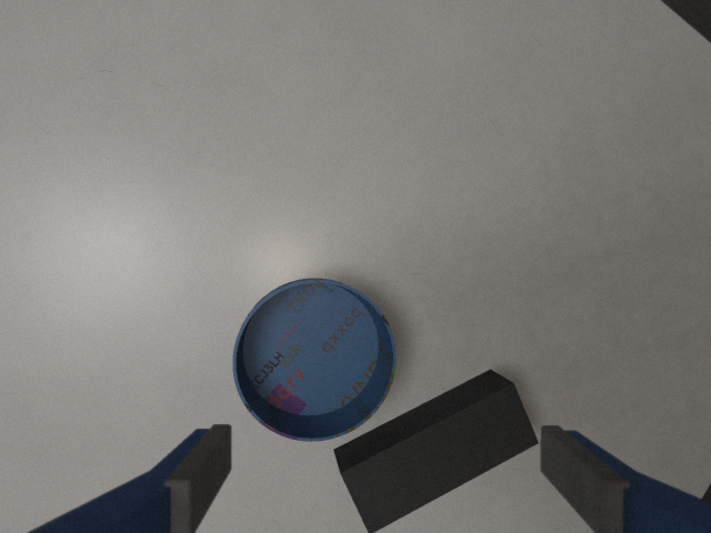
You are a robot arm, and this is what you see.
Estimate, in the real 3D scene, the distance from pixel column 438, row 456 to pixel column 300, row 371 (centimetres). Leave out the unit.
9.5
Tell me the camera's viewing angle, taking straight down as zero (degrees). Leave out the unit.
10
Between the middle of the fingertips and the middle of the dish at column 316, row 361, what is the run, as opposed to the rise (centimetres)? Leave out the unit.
1.1
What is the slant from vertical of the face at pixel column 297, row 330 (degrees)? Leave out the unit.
90
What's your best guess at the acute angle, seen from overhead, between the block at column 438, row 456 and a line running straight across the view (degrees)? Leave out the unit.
24
